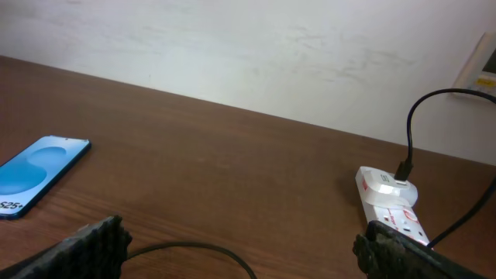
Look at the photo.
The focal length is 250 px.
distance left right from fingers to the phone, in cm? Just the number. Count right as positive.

-27.9

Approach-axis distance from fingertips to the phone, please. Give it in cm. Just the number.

21.5

